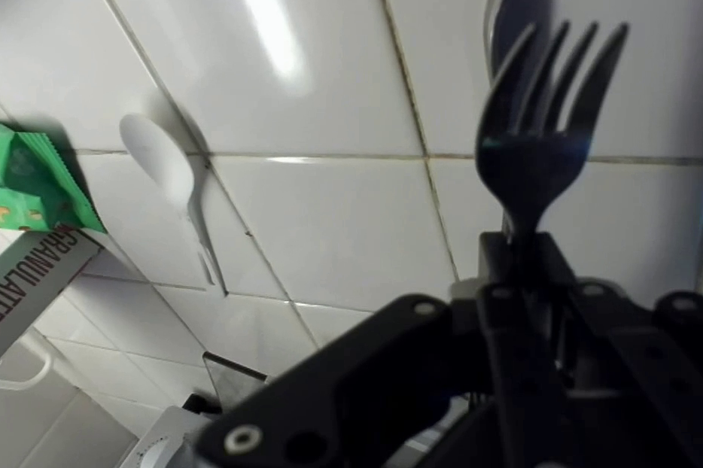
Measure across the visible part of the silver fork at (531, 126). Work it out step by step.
Physical size ~ 2.9 cm
Endpoints: (483, 111), (589, 145)
Size in the image = sqrt((589 - 483)**2 + (145 - 111)**2) = 111 px
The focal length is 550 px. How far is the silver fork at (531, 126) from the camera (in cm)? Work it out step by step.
Depth = focal length * physical size / size in the image = 550 * 2.9 / 111 = 14.4 cm
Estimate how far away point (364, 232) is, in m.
0.259
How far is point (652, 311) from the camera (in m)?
0.124
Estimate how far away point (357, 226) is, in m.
0.257
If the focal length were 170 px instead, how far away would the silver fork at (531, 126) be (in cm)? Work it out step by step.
Depth = focal length * physical size / size in the image = 170 * 2.9 / 111 = 4.4 cm
